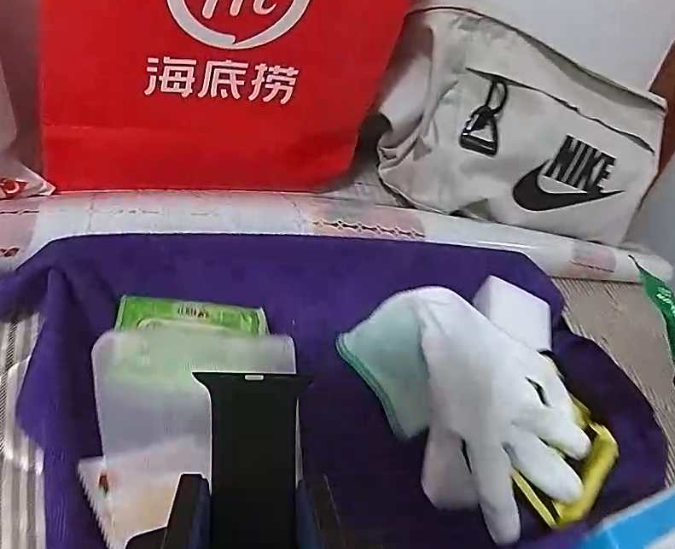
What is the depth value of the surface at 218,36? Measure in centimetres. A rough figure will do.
The camera is 29 cm from the surface at 218,36.
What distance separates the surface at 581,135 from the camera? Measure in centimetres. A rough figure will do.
The camera is 42 cm from the surface at 581,135.
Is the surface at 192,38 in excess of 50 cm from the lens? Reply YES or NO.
NO.
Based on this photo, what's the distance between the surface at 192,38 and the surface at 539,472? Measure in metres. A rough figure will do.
Estimated: 0.30 m.
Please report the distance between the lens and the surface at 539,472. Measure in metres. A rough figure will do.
The camera is 0.24 m from the surface at 539,472.
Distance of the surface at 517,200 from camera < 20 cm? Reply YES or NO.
NO.
